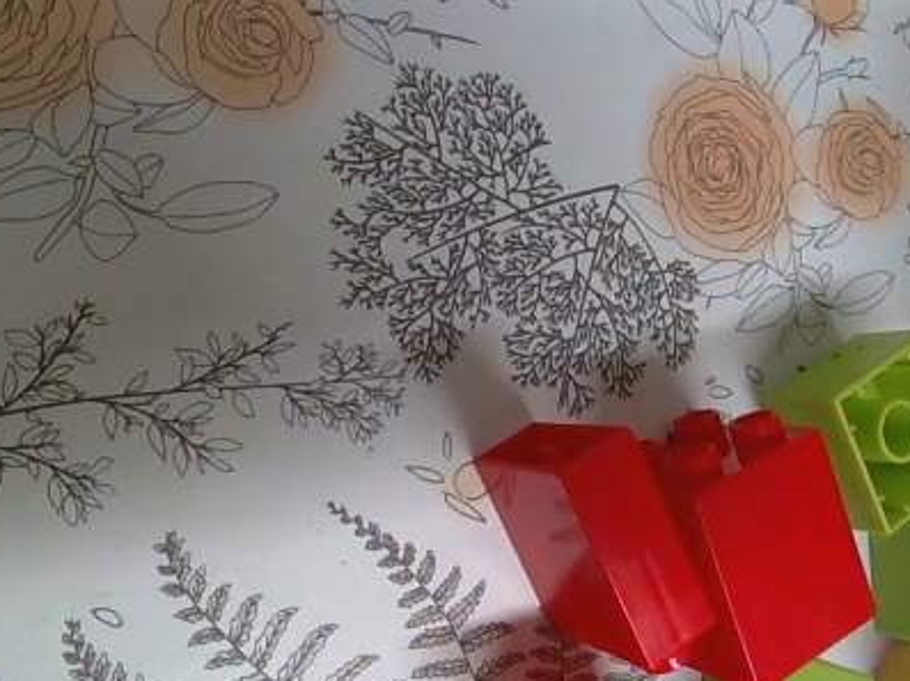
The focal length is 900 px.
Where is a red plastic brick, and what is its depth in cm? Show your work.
Location: (578, 501)
Opposite edges: (543, 425), (655, 669)
Apparent size = sqrt((655 - 543)^2 + (669 - 425)^2) = 268 px
Actual size ≈ 4.5 cm
Distance = focal length * actual size / apparent size = 900 * 4.5 / 268 = 15.1 cm
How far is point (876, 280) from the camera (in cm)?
21.2
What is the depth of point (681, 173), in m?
0.19
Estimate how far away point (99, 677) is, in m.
0.14
